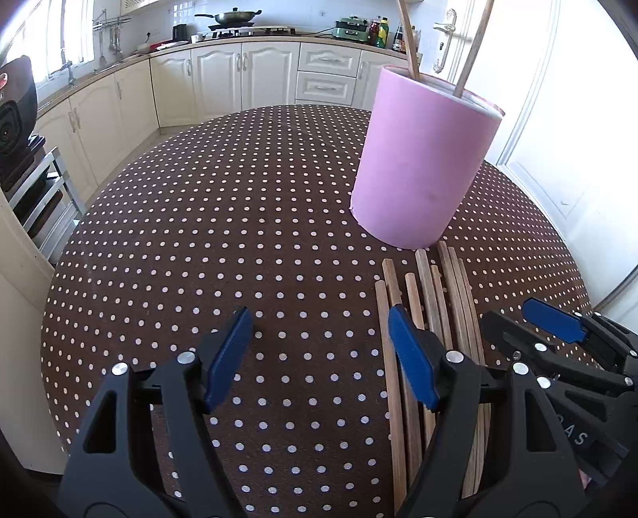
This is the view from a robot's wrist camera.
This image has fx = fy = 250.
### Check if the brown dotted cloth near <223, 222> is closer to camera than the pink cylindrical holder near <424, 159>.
no

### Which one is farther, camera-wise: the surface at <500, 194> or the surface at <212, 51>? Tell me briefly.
the surface at <212, 51>

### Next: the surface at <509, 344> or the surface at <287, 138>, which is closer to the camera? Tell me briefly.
The surface at <509, 344>.

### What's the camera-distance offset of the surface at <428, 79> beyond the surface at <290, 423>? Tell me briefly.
4.5 cm behind.

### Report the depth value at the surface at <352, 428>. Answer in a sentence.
It's about 8.9 cm away.

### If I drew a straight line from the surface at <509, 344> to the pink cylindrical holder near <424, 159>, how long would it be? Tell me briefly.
Looks like 10.5 cm.

